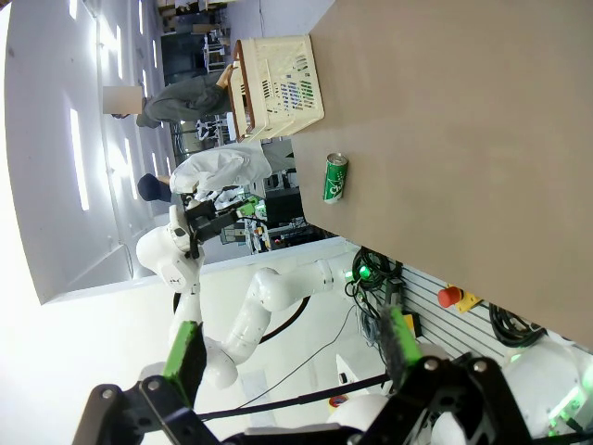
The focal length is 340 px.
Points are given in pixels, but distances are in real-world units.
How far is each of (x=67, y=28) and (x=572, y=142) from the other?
374.0 cm

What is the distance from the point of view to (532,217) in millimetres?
332

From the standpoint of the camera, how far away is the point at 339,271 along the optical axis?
1120mm

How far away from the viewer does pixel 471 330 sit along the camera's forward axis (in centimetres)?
66.1

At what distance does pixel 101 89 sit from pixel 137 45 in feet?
5.918

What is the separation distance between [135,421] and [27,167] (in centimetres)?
253.0

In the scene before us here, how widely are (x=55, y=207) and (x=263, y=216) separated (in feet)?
5.506

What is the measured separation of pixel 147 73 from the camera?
476.2 cm

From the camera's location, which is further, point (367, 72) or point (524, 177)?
point (367, 72)

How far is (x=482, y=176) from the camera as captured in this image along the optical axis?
1.324ft

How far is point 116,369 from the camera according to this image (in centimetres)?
171.0

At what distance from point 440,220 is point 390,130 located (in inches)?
7.92

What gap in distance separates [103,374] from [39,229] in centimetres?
109.1

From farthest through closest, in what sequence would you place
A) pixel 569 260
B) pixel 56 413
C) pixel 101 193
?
pixel 101 193 > pixel 56 413 > pixel 569 260

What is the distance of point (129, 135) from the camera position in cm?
418.1

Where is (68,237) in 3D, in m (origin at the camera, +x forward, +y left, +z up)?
(2.268, 1.837, -0.065)

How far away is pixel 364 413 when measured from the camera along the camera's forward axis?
15.42 inches

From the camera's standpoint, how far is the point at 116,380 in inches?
67.54

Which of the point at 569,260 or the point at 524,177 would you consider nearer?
the point at 569,260

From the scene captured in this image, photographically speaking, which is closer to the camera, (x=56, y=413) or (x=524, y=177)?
(x=524, y=177)

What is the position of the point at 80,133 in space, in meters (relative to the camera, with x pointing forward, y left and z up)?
(2.669, 2.080, 0.926)

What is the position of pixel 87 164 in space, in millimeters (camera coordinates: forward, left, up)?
(2801, 2041, 635)

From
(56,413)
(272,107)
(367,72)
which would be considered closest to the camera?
(367,72)
